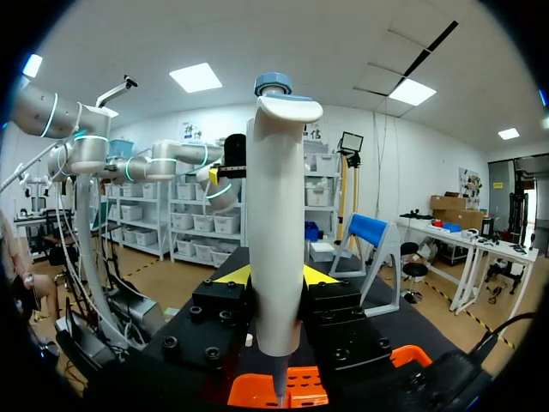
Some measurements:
Question: Say which is more distant from the camera: the spot at <231, 218> or the spot at <319, 150>.
Answer: spot at <319, 150>

Question: Measure the spot at <402, 153> to the spot at <179, 272>, straight line. Measure in m. Just the number.
Answer: 4.04

Question: How far does the spot at <179, 272> lie from the point of view of this shot (m)? Just the number.
Answer: 2.05

Question: Depth-wise, which is further back, the spot at <165, 214> or the spot at <393, 243>?
Answer: spot at <165, 214>

Question: The spot at <171, 200> is how far from the camera (m)? Just the number.
Answer: 2.30

Question: Give me the range from the camera to the spot at <402, 153>. Measure in m. Just the number.
Answer: 2.61

